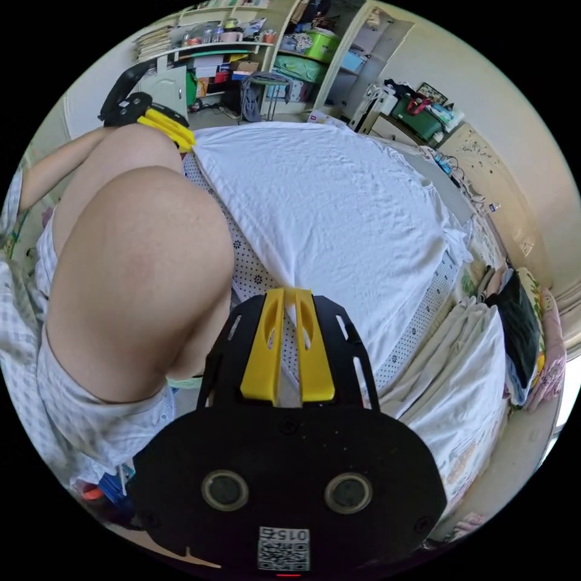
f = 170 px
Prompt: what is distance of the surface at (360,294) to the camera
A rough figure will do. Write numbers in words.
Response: three hundred sixty-three millimetres

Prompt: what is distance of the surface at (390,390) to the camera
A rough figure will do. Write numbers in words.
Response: three hundred twenty-one millimetres

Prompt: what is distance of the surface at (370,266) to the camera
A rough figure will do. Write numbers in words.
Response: three hundred eighty-nine millimetres

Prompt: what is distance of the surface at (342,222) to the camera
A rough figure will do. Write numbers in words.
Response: four hundred six millimetres

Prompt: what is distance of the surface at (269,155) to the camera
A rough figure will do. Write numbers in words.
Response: four hundred twenty-five millimetres

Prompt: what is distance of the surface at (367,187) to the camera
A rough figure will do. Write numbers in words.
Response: four hundred eighty-nine millimetres

